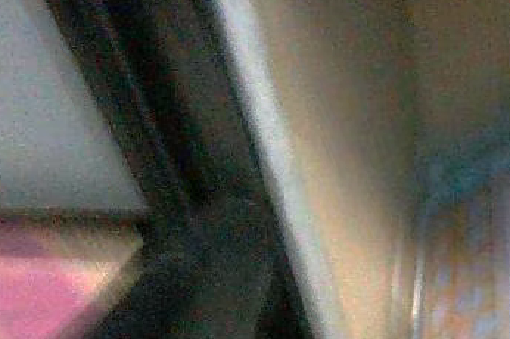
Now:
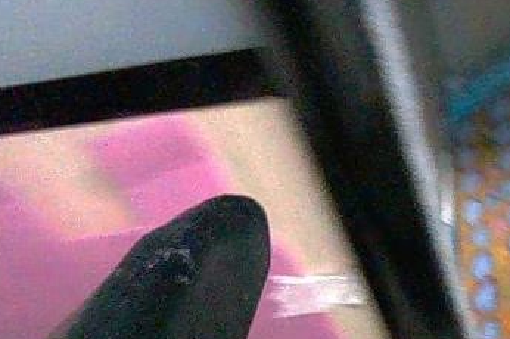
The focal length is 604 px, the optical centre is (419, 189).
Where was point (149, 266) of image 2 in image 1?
on the gripper
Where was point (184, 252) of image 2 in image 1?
on the gripper
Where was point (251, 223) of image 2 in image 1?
on the gripper
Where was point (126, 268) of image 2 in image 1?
on the gripper
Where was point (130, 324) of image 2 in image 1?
on the gripper
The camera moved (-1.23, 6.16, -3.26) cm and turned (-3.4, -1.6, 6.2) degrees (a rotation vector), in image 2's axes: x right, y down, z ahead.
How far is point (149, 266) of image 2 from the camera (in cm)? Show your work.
Same point in image 1: it moves with the camera, so can't triangulate
Depth by eye ≈ 7.1 cm
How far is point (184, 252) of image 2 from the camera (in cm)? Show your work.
Same point in image 1: it moves with the camera, so can't triangulate
Depth by eye ≈ 7.4 cm
